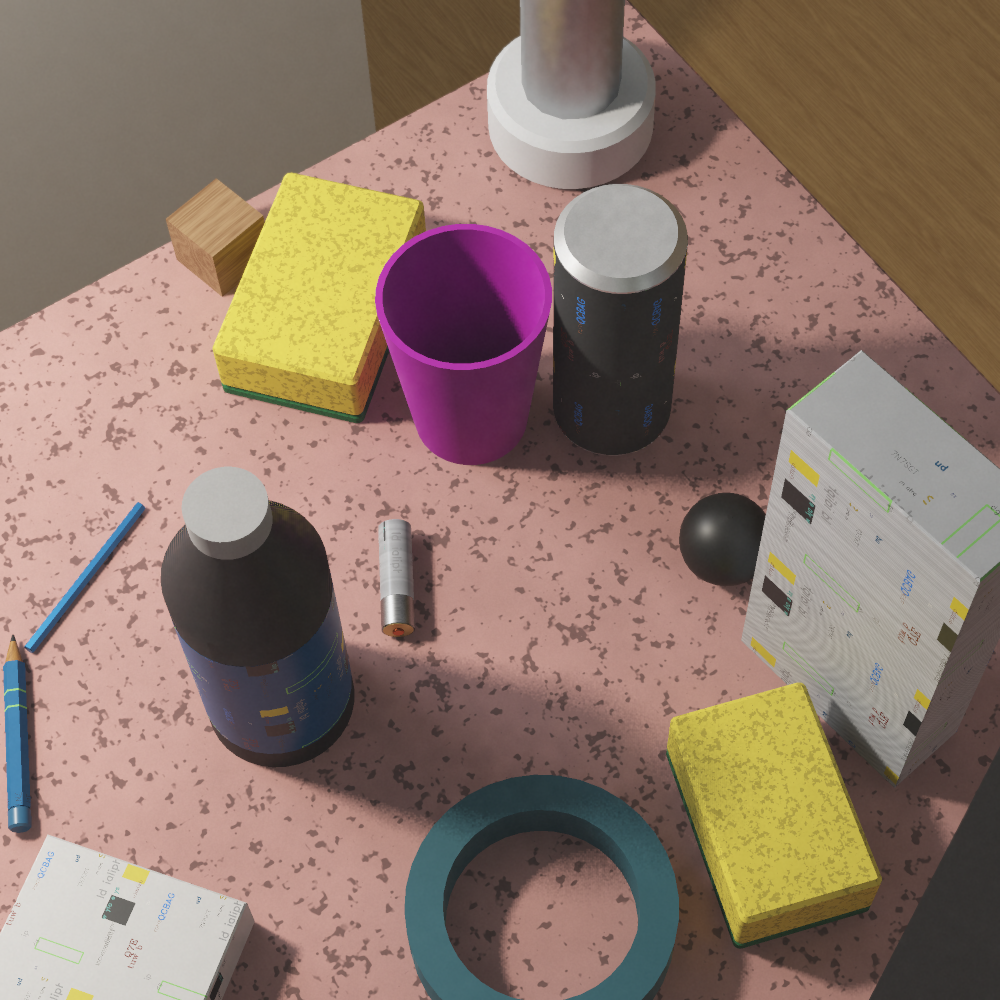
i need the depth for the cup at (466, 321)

The z-distance from the camera to the cup at (466, 321) is 0.891 m.

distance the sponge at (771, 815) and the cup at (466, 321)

The cup at (466, 321) lies at a distance from the sponge at (771, 815) of about 0.259 m.

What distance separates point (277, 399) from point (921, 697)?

From point (277, 399) to point (921, 697) it is 0.327 m.

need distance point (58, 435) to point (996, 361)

Between point (58, 435) and point (996, 361), the distance is 1.193 m.

